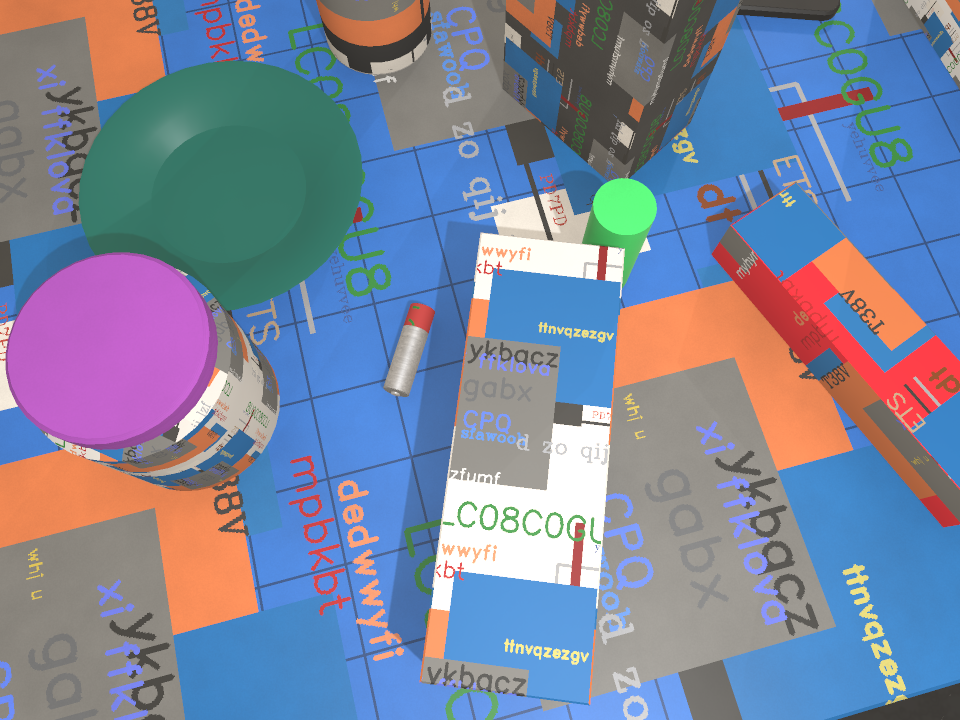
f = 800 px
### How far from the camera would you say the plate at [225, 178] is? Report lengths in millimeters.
468 mm, roughly.

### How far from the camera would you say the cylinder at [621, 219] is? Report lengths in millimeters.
378 mm, roughly.

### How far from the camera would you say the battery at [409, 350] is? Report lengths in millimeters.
425 mm, roughly.

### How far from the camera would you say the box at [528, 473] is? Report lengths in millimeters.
346 mm, roughly.

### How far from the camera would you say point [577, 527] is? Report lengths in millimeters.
339 mm, roughly.

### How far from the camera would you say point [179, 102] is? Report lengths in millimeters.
473 mm, roughly.

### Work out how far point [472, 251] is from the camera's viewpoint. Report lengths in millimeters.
Roughly 458 mm from the viewpoint.

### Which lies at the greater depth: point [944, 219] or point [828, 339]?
point [944, 219]

